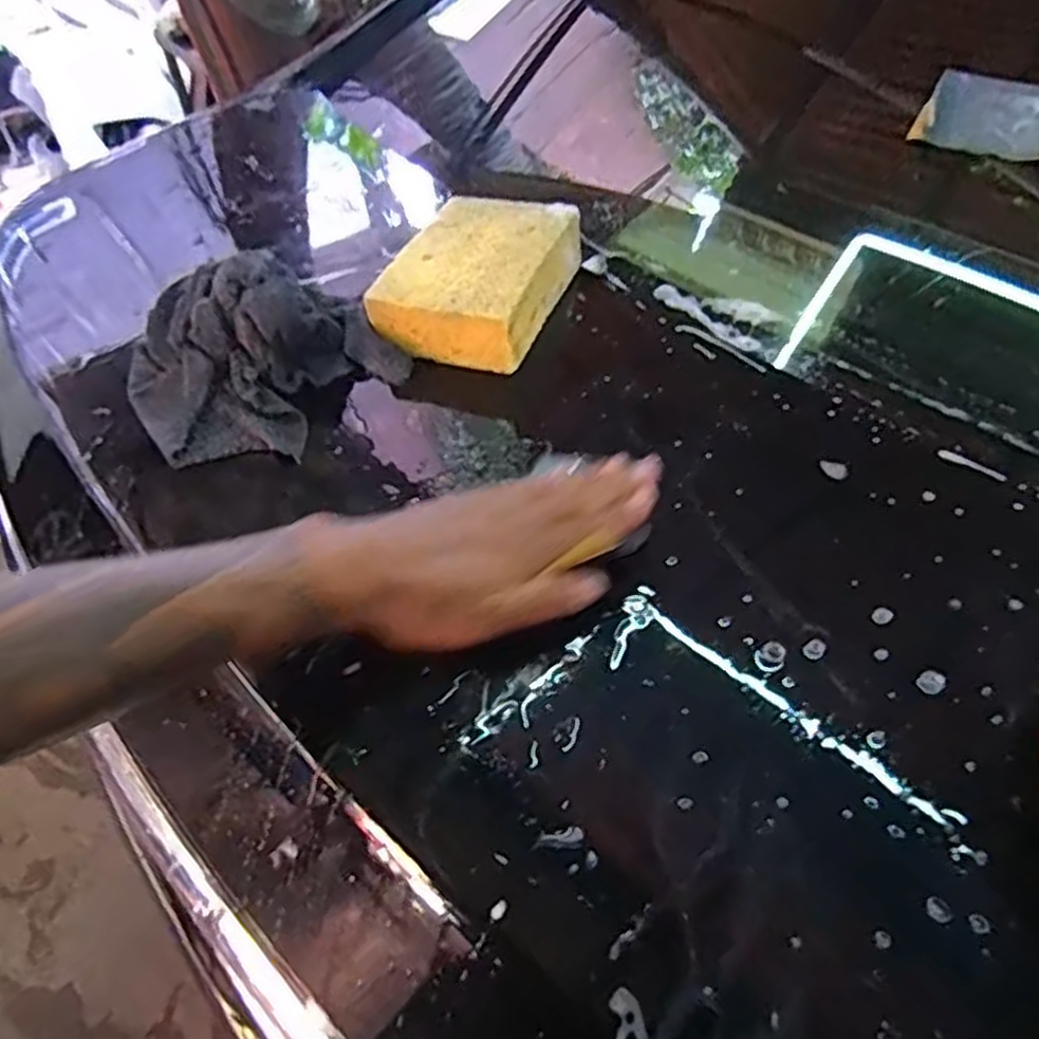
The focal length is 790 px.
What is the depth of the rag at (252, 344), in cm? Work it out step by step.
Opposite edges: (158, 449), (359, 300)
Physical span: about 16.5 cm
Apparent span = sqrt((359 - 158)^2 + (449 - 300)^2) = 250 px
Depth = focal length * physical span / apparent span = 790 * 16.5 / 250 = 52.1 cm
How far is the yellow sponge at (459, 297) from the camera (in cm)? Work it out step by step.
Opposite edges: (367, 290), (567, 290)
Physical span: about 14.4 cm
Apparent span = 567 - 367 = 200 px
Depth = focal length * physical span / apparent span = 790 * 14.4 / 200 = 56.9 cm
